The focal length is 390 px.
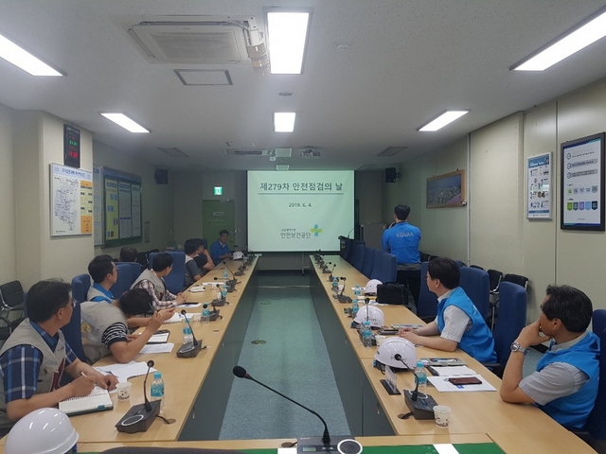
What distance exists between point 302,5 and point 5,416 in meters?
2.29

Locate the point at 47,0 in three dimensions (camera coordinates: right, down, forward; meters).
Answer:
(-1.28, -1.14, 1.97)

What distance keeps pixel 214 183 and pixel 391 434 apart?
29.0 ft

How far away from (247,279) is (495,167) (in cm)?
340

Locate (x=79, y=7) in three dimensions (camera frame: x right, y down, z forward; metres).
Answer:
(-1.17, -1.15, 2.05)

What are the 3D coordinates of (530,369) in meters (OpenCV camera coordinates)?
(2.08, 1.30, 3.58)

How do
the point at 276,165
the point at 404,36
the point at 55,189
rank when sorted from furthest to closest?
the point at 276,165, the point at 55,189, the point at 404,36

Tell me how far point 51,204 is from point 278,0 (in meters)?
3.40

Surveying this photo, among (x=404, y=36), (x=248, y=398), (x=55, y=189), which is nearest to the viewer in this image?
(x=404, y=36)

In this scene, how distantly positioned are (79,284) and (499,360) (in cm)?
296

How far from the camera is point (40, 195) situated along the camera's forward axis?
3.97 metres

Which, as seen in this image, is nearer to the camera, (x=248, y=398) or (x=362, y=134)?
(x=248, y=398)

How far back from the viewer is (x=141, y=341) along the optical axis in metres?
2.19

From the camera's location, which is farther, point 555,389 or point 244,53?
point 244,53

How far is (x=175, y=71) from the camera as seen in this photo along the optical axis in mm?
2951

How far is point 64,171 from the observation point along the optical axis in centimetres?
434

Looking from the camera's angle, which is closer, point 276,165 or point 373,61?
point 373,61

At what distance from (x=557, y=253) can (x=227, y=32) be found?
347 cm

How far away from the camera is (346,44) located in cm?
250

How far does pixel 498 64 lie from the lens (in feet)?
9.43

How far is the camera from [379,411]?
1767mm

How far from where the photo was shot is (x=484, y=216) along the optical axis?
197 inches

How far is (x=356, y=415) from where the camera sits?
2.37 metres
